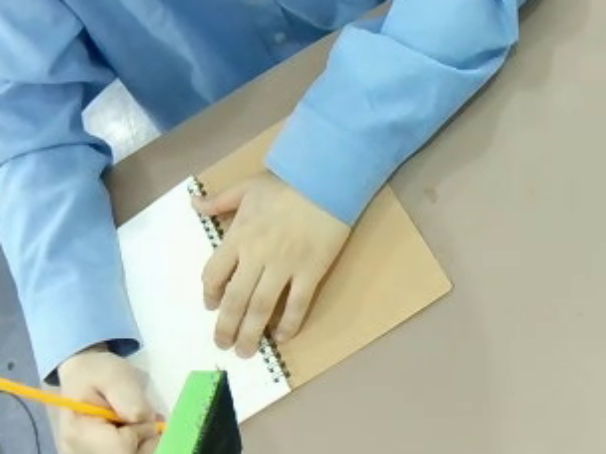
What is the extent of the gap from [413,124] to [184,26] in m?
0.263

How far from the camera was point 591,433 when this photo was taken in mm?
421

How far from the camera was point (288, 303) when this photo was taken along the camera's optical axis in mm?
514

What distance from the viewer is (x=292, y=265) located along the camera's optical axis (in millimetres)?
511

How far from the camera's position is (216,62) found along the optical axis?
0.685 meters

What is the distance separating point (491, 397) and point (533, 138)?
191 millimetres

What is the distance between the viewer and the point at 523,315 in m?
0.465

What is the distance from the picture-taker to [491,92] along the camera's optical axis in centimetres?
53.4

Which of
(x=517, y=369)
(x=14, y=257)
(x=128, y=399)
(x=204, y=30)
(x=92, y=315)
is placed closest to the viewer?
(x=517, y=369)

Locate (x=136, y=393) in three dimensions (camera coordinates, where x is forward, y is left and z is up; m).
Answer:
(0.496, 0.119, -0.119)

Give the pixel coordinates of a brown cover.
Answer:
(353, 277)

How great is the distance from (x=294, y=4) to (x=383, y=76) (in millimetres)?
213

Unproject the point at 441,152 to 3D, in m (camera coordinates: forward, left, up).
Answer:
(0.533, -0.104, 0.056)

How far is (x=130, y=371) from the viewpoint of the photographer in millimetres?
509

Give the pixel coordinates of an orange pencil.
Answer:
(32, 393)

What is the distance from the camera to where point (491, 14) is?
49.9 centimetres

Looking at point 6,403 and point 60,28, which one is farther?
point 6,403
